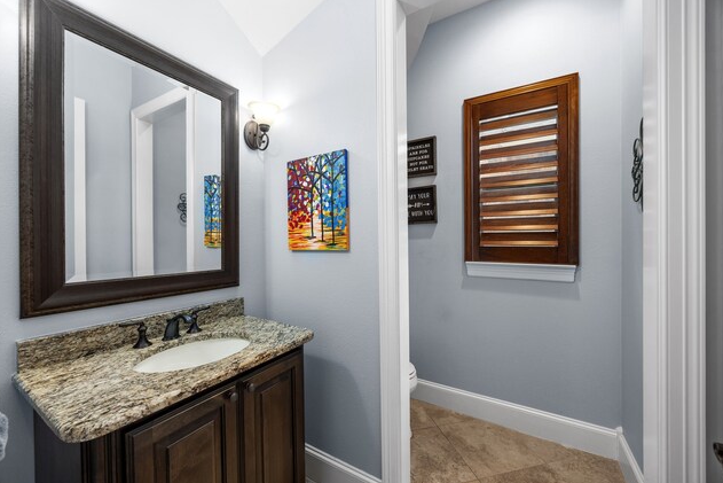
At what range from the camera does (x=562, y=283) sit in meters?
1.95

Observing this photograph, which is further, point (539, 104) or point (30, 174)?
point (539, 104)

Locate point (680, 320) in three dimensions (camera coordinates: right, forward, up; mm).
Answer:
(947, 910, -235)

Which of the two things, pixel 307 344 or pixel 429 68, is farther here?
pixel 429 68

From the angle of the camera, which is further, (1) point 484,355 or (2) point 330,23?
(1) point 484,355

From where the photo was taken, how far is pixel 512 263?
2.06 m

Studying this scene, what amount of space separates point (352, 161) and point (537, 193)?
50.2 inches

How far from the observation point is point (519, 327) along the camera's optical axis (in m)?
2.09

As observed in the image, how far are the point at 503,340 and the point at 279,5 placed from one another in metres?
2.49

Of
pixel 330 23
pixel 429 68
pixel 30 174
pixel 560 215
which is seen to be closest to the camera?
pixel 30 174

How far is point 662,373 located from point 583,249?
1.09m

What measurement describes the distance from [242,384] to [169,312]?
0.59 m

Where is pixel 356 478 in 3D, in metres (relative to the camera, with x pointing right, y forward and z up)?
(-0.02, 1.53, -1.18)

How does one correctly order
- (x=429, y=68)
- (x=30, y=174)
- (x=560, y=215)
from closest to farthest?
(x=30, y=174) → (x=560, y=215) → (x=429, y=68)

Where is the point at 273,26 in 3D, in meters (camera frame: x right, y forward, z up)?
(-0.50, 1.76, 1.22)

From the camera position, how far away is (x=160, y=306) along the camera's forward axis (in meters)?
1.43

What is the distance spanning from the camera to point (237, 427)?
1.13 metres

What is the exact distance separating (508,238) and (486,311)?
1.80 feet

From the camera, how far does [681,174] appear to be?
2.94 feet

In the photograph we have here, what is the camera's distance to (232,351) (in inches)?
55.5

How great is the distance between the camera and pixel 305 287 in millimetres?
1730

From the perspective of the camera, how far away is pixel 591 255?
1.85 meters

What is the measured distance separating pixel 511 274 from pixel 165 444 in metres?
2.02
